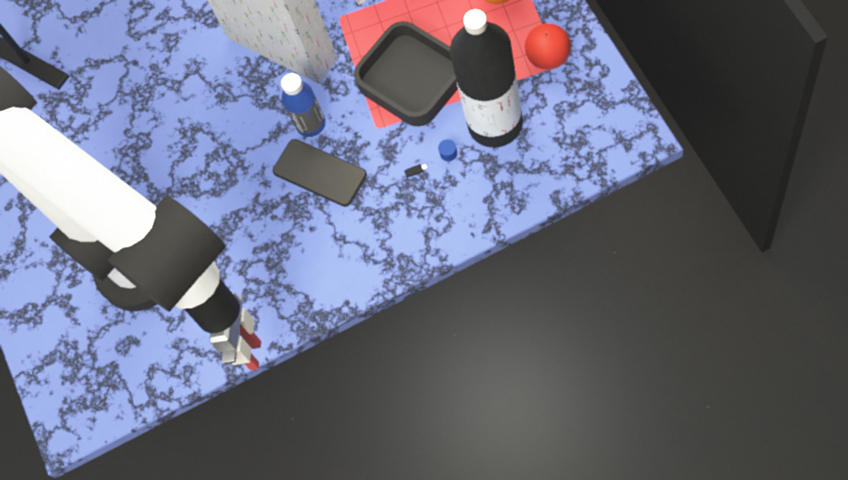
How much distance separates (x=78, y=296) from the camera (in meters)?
2.092

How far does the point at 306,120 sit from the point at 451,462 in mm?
830

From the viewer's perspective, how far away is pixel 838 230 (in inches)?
104.55

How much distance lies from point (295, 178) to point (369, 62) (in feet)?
0.742

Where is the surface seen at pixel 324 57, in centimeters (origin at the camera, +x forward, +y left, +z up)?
(214.3, 16.0, 29.3)

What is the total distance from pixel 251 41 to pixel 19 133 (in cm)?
63.1

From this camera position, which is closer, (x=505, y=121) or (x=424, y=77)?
(x=505, y=121)

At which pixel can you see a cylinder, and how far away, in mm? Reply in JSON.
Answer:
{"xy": [447, 150], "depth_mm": 2073}

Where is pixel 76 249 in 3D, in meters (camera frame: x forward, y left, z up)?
(1.878, 0.489, -0.013)

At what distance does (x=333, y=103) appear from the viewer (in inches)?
84.97

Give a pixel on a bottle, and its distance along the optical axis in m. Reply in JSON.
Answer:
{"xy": [302, 106], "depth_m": 2.051}

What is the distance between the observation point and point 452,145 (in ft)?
6.809

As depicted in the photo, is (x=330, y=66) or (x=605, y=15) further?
(x=605, y=15)

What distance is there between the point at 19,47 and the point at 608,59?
3.184 ft

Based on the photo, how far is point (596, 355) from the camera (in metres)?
2.629

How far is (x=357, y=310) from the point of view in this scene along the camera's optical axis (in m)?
2.018

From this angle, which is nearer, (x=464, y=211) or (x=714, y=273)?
(x=464, y=211)

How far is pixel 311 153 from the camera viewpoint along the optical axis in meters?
2.120

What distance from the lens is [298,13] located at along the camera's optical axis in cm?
199.9
